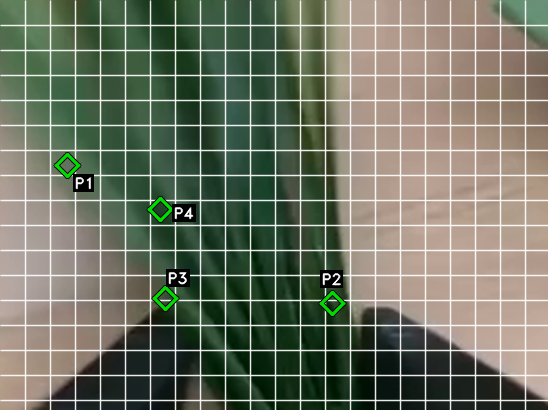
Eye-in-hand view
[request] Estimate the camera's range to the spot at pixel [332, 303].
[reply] 10.8 cm
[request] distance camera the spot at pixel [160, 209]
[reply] 10.5 cm
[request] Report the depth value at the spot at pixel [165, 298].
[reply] 10.4 cm
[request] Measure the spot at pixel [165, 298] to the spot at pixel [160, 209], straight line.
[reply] 1.2 cm
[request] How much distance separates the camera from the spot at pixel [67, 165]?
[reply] 10.5 cm
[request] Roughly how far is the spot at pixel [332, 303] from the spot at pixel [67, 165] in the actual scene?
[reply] 4.0 cm
